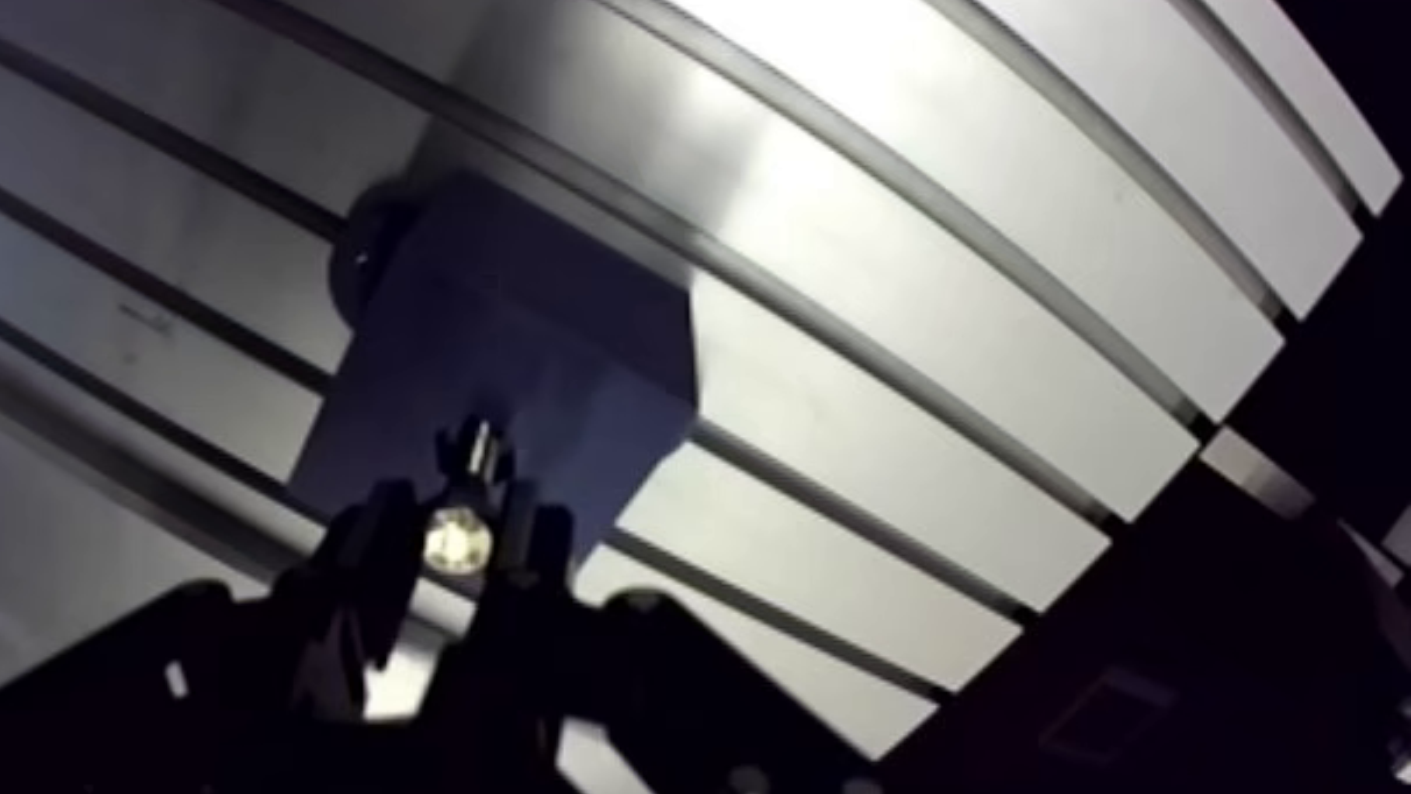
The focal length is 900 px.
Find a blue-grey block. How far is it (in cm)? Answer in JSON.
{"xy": [522, 331], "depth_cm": 18.9}
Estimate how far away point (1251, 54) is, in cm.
20.5
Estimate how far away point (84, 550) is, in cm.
30.4
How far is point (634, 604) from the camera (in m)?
0.129
